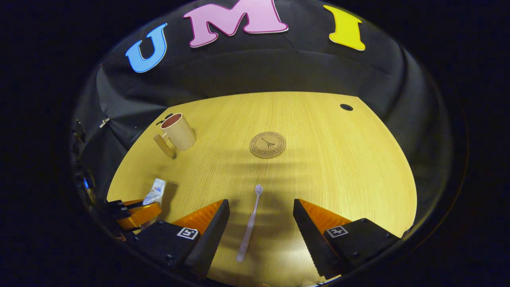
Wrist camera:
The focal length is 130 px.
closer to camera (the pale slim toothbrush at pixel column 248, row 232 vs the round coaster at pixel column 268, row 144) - the pale slim toothbrush
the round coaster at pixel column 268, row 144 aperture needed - 0.09 meters
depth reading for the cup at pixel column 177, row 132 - 0.30 meters
